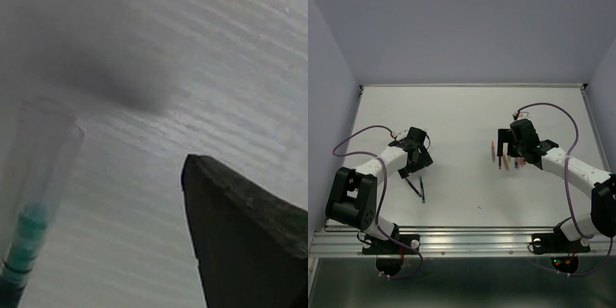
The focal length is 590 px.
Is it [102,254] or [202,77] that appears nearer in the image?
[202,77]

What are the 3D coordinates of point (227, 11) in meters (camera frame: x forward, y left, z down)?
(0.153, -0.019, -0.037)

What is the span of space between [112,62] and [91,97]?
1.2 cm

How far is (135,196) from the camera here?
0.585 ft

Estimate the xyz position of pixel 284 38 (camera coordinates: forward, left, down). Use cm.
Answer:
(16.1, -3.4, -3.1)

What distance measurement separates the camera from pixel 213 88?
0.540ft

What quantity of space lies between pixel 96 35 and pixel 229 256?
0.07m

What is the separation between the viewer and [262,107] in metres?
0.17

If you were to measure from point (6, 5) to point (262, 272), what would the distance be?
86 mm

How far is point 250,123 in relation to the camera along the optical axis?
0.17 meters

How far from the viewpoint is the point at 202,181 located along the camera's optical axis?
0.14m

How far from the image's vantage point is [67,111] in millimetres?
159

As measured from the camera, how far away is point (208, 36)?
0.16 m

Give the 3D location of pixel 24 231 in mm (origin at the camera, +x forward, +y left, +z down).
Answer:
(174, 39, 23)

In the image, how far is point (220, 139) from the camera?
174 millimetres

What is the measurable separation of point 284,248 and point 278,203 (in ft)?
0.07

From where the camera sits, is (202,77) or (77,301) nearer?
(202,77)

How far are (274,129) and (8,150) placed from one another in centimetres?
7.6

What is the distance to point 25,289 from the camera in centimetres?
19.0

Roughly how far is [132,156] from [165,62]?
0.03 m

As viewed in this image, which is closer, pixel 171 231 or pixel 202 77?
pixel 202 77
